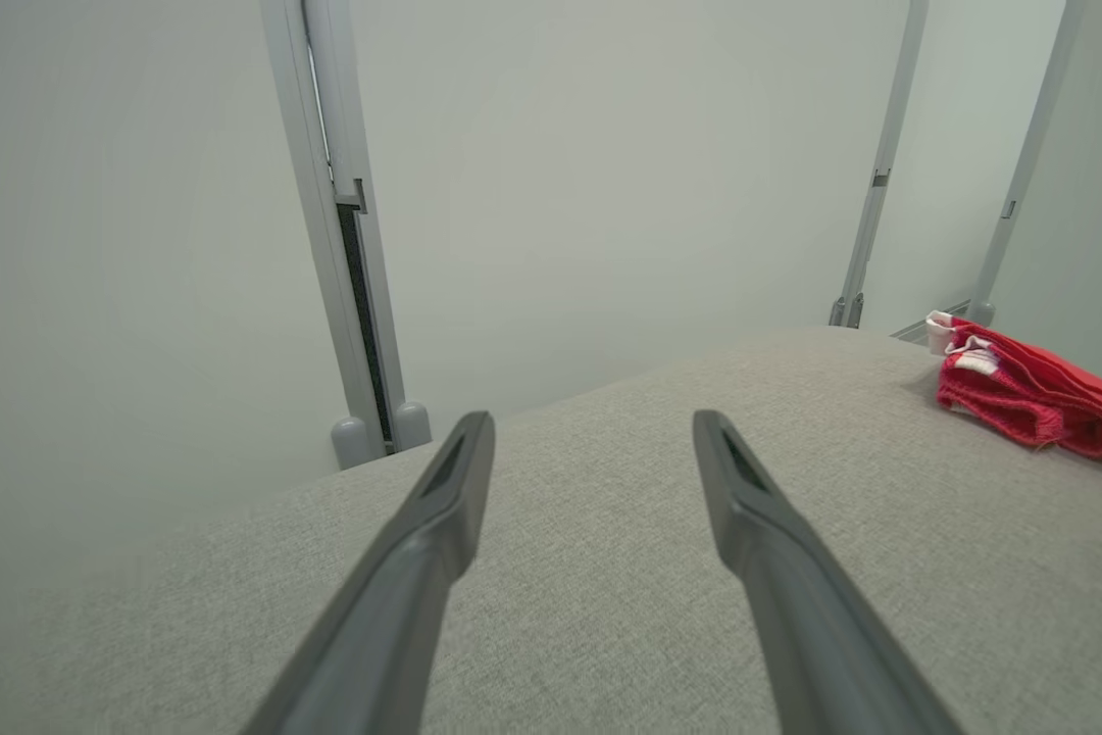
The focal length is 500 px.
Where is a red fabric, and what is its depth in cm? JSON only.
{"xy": [1051, 404], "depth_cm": 32.5}
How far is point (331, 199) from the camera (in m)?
0.498
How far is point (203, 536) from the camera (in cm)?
25.4
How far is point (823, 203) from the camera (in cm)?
95.7
